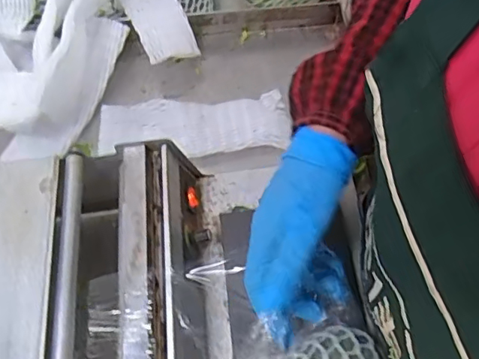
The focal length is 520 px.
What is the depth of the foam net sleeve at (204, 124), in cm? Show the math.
Opposite edges: (98, 135), (289, 120)
Physical size ≈ 22.9 cm
Size in pixels = √((289 − 98)² + (135 − 120)²) = 192 px
Distance = focal length × physical size ÷ size in pixels = 520 × 22.9 ÷ 192 = 62.0 cm
